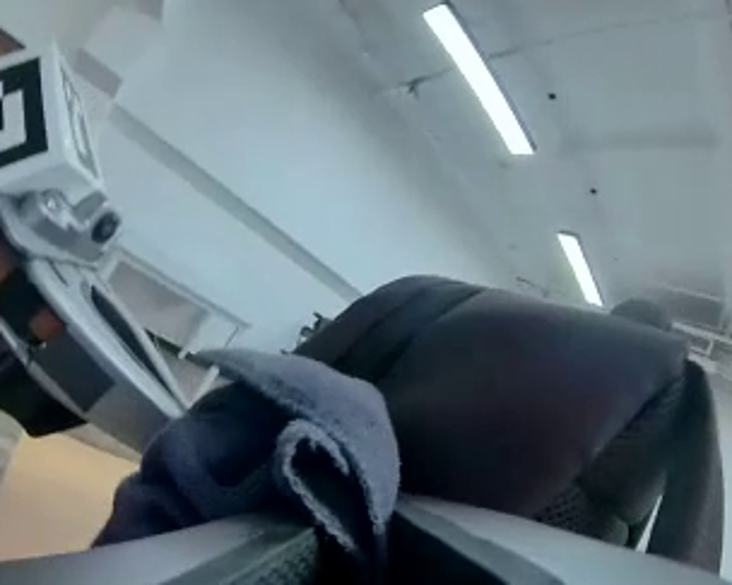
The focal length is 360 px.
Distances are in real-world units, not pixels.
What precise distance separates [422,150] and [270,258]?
1963 mm

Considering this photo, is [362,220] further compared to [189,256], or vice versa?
[362,220]

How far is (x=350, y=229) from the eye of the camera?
3.62m

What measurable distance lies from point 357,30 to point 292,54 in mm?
621

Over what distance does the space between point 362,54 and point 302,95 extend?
685 mm

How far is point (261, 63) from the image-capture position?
9.126ft

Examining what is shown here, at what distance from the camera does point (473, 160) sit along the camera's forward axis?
12.208 ft

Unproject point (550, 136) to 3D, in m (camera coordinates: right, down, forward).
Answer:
(1.610, -1.394, 2.902)

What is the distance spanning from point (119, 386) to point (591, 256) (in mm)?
4714

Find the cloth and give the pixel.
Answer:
[290,429]

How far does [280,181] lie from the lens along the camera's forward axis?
3.17m

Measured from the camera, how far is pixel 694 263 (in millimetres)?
2903

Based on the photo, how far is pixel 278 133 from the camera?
119.70 inches

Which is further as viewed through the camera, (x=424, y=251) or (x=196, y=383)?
(x=424, y=251)

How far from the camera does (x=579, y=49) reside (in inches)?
82.07

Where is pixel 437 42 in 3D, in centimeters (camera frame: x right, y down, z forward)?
(57.8, -206.5, 267.4)

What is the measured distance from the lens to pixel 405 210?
387.6cm

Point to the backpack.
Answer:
(542,381)

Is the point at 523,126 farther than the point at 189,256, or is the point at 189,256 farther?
the point at 189,256
